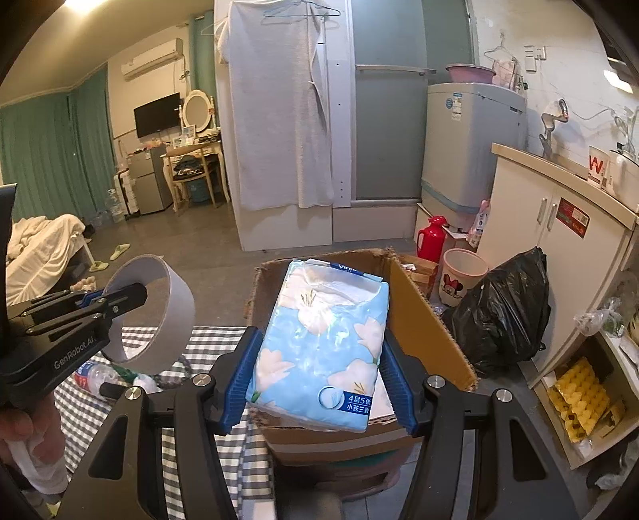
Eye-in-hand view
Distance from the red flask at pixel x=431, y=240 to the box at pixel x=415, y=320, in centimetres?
Approx. 95.5 centimetres
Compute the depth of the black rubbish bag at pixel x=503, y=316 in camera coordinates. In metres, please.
Approx. 0.694 metres
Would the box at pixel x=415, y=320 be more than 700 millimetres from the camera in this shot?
No
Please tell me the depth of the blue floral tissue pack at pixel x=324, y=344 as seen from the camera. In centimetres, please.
Approx. 9.8 centimetres
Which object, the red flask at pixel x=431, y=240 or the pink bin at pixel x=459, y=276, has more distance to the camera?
The red flask
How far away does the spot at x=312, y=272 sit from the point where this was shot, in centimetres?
Approx. 11.6 centimetres
